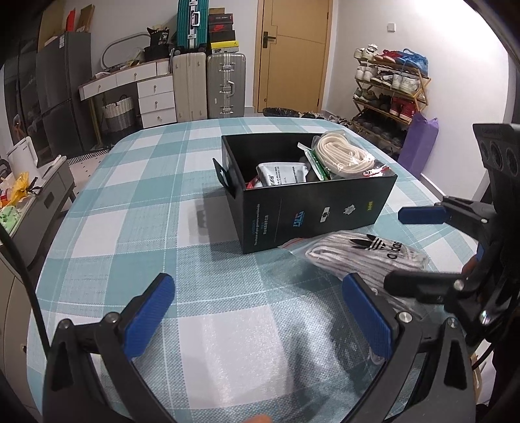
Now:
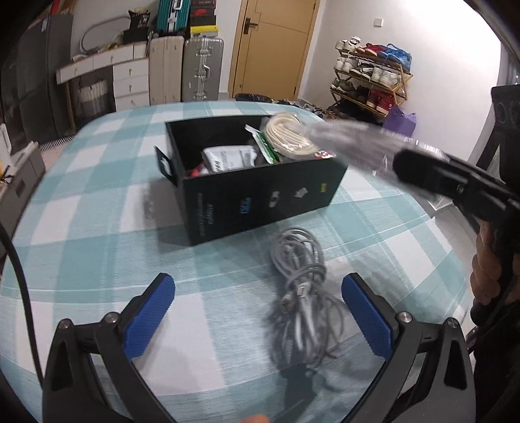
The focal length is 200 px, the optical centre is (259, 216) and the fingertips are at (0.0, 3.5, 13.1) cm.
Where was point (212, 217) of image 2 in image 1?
[267, 228]
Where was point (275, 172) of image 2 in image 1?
[327, 188]
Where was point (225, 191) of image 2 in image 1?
[280, 204]
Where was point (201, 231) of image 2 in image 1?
[255, 241]
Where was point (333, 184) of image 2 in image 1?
[379, 203]
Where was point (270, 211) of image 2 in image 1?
[321, 226]
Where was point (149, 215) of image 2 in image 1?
[202, 231]
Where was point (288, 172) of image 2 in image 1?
[338, 189]
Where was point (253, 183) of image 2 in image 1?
[306, 198]
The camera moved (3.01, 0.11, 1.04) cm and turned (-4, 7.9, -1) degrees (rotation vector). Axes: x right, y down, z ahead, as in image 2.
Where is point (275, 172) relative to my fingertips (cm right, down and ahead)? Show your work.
Match in image 1: (327, 188)
Lens distortion: too large to triangulate
Depth by eye ~ 15.8 cm
Right of the camera = (x - centre x) * depth / focal length = (275 - 259) * 15.8 / 200 = 1.3 cm
Down from the camera = (y - centre y) * depth / focal length = (172 - 216) * 15.8 / 200 = -3.5 cm
From the fingertips = (right, down, depth) - fingertips = (1.3, -3.5, 15.8) - (0.0, 3.5, 13.1) = (1.3, -7.0, 2.7) cm
Between the fingers? no
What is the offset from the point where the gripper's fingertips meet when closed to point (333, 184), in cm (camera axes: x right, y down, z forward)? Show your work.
Match in image 1: (379, 203)
Lens distortion: too large to triangulate
Depth by eye ~ 21.1 cm
Right of the camera ~ 8.3 cm
Down from the camera ~ -3.5 cm
From the fingertips = (right, down, depth) - fingertips = (8.3, -3.5, 21.1) - (0.0, 3.5, 13.1) = (8.3, -7.0, 8.0) cm
Between the fingers? no
